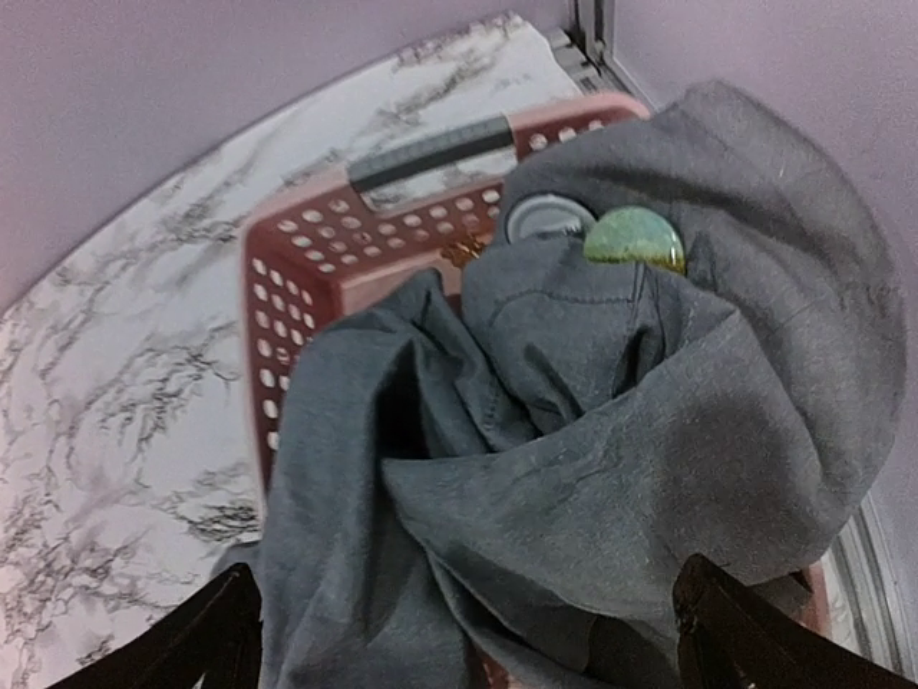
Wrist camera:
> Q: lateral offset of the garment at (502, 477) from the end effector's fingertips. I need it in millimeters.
11 mm to the right
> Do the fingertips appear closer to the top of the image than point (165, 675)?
yes
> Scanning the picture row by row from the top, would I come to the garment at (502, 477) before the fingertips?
yes
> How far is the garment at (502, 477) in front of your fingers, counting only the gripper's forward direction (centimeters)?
4.4 cm
